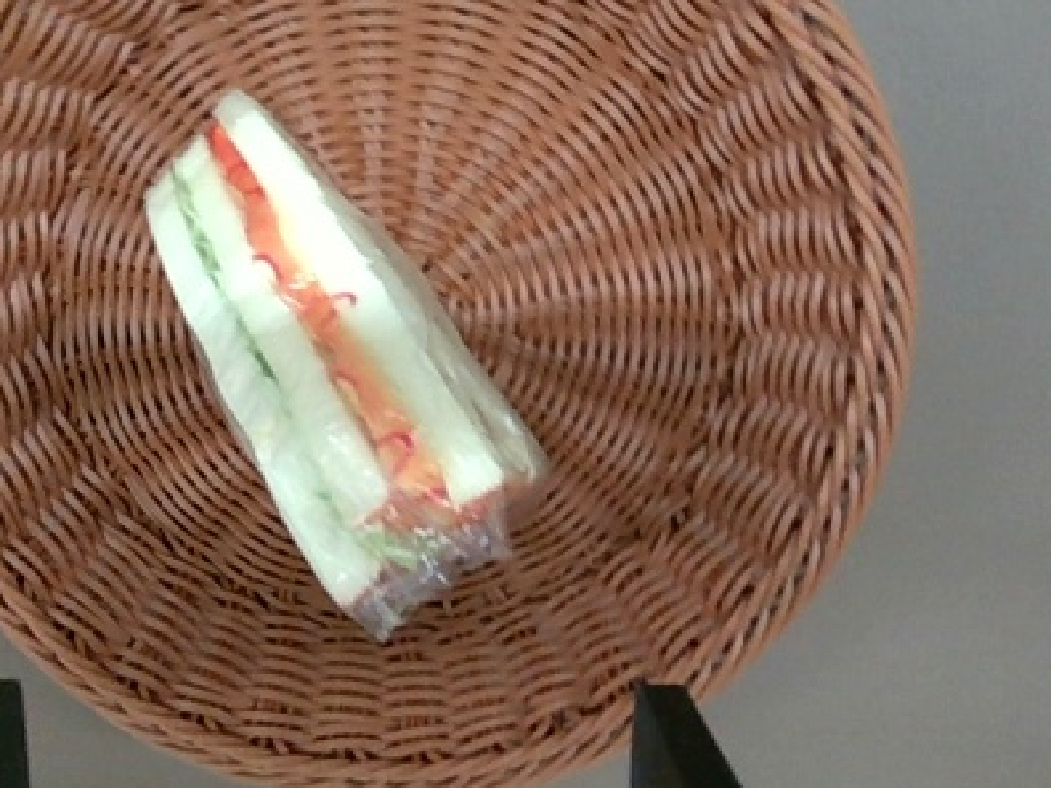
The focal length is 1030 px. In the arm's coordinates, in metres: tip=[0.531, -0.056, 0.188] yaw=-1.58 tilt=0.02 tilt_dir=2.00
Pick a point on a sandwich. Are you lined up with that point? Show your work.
Sandwich: pixel (341, 359)
Spot straight below the gripper: (358, 569)
Offset right in the picture ≈ -0.004 m
Offset up in the picture ≈ 0.041 m
Picture right, in the arm's axes = (cos(yaw), sin(yaw)) = (cos(-1.58), sin(-1.58)) = (-0.009, -1.000)
Picture up, in the arm's axes = (-sin(yaw), cos(yaw)) = (1.000, -0.009)
Move = offset right · picture right + offset up · picture up = -0.004 · (-0.009, -1.000) + 0.041 · (1.000, -0.009) = (0.041, 0.004) m
Goal = tip + move = (0.531, -0.056) + (0.041, 0.004) = (0.572, -0.052) m
Distance to move = √(0.041² + 0.004²) = 0.041 m
Lined up (within 0.02 m)? 0.041 ≥ 0.02, so no
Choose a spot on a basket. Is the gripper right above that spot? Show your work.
Basket: pixel (699, 253)
Spot straight below the gripper: (358, 569)
Offset right in the picture ≈ 0.100 m
Offset up in the picture ≈ 0.059 m
Picture right, in the arm's axes = (cos(yaw), sin(yaw)) = (cos(-1.58), sin(-1.58)) = (-0.009, -1.000)
Picture up, in the arm's axes = (-sin(yaw), cos(yaw)) = (1.000, -0.009)
Move = offset right · picture right + offset up · picture up = 0.100 · (-0.009, -1.000) + 0.059 · (1.000, -0.009) = (0.058, -0.101) m
Goal = tip + move = (0.531, -0.056) + (0.058, -0.101) = (0.589, -0.157) m
Distance to move = √(0.058² + (-0.101)²) = 0.116 m
Lined up (within 0.02 m)? 0.116 ≥ 0.02, so no
